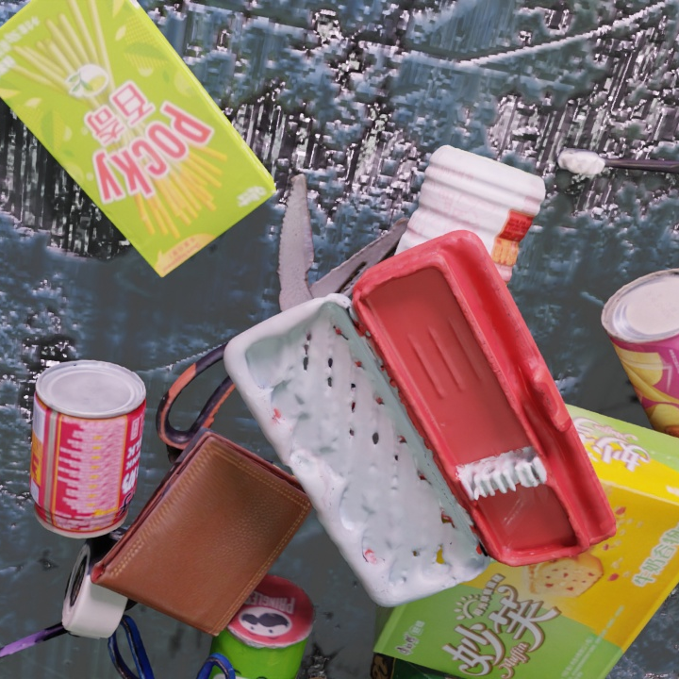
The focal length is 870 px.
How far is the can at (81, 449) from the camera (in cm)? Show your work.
Endpoints: (93, 360), (77, 538)
Real size ~ 11.1 cm
Apparent size = sqrt((93 - 77)**2 + (538 - 360)**2) = 179 px
Distance from the camera = focal length * real size / apparent size = 870 * 11.1 / 179 = 53.9 cm
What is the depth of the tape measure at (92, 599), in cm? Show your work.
Endpoints: (108, 536), (86, 637)
Real size ~ 7.1 cm
Apparent size = sqrt((108 - 86)**2 + (637 - 536)**2) = 103 px
Distance from the camera = focal length * real size / apparent size = 870 * 7.1 / 103 = 60.0 cm
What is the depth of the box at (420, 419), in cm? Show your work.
Endpoints: (373, 265), (524, 566)
Real size ~ 18.8 cm
Apparent size = sqrt((524 - 373)**2 + (566 - 265)**2) = 337 px
Distance from the camera = focal length * real size / apparent size = 870 * 18.8 / 337 = 48.5 cm
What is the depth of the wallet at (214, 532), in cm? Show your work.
Endpoints: (265, 461), (151, 608)
Real size ~ 12.2 cm
Apparent size = sqrt((265 - 151)**2 + (608 - 461)**2) = 186 px
Distance from the camera = focal length * real size / apparent size = 870 * 12.2 / 186 = 57.1 cm
